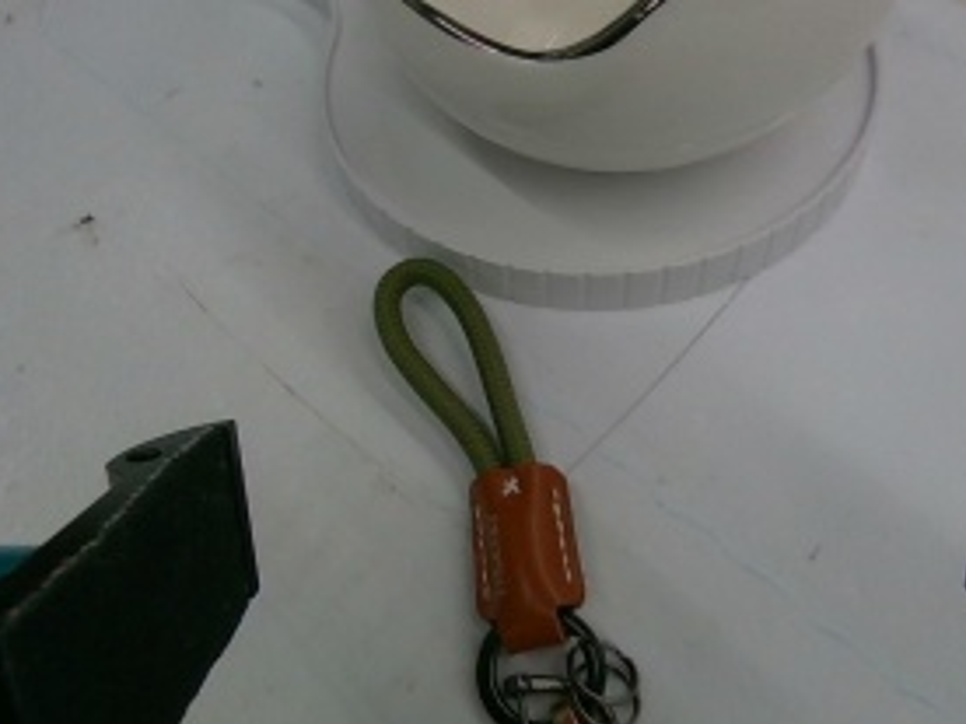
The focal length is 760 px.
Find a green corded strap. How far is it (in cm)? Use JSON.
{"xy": [495, 449], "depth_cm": 18.2}
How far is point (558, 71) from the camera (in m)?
0.148
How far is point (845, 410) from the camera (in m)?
0.186
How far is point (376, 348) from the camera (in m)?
0.203
